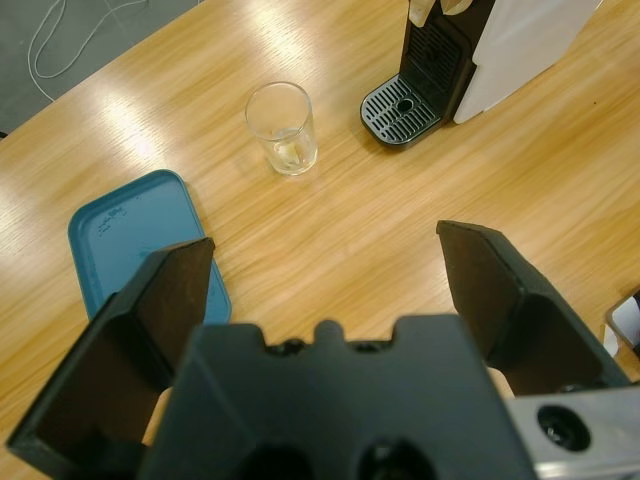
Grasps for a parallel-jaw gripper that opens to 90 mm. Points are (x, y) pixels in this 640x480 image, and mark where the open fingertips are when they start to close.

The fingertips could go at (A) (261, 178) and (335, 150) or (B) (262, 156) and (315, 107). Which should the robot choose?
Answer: B

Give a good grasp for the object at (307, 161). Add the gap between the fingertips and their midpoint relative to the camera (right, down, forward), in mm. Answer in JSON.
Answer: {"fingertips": [[247, 139], [320, 111]], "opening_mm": 90, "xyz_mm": [-49, -154, 341]}

